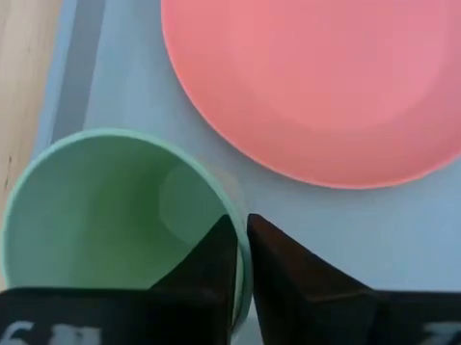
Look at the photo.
### In the gripper's frame of reference, is the tray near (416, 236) up or down from the jaws' axis, and how much? Roughly is fine.
About 0.06 m down.

### How do I reposition the tool tip sideways and up or down so it's aimed at the plate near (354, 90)? Roughly is fine.
0.10 m to the right and 0.04 m up to line up with the plate.

### Tell me the sideways distance I'd have to cover to line up with the tray. Roughly is fine.
Best guess: 0.14 m to the right.

### Give me the side offset to the cup, measured from the fingertips. Roughly is fine.
0.05 m to the left or so.

### From the fingertips, how far forward (along the gripper axis) is the plate? Roughly is fine.
Looks like 0.14 m.

